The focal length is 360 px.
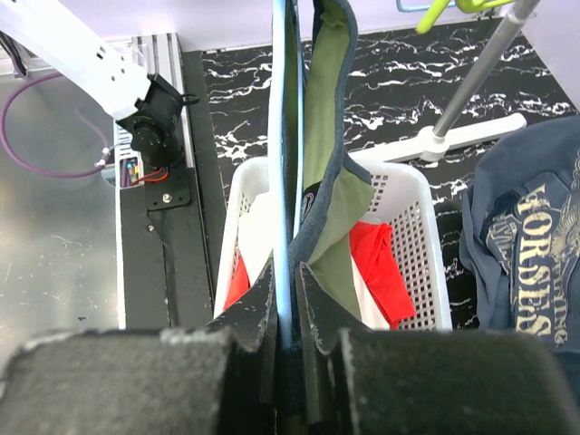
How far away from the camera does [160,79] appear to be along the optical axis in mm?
481

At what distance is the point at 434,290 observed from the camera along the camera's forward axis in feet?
1.388

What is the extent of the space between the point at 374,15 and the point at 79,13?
593mm

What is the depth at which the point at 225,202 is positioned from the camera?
574 mm

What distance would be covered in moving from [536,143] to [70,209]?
26.61 inches

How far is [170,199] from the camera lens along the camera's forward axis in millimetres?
559

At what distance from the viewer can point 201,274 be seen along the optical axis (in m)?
0.519

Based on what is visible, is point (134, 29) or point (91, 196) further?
point (134, 29)

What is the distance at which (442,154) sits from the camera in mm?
612

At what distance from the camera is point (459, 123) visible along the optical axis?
2.177 ft

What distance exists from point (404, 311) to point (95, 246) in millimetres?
452

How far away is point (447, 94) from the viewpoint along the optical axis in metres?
0.693

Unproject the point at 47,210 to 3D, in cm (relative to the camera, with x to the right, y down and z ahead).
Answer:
(-38.7, -1.7, 55.2)

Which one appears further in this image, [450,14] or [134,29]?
[450,14]

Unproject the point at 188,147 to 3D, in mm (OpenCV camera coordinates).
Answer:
(-179, -127, 606)

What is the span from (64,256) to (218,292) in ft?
0.923

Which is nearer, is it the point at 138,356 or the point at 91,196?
the point at 138,356
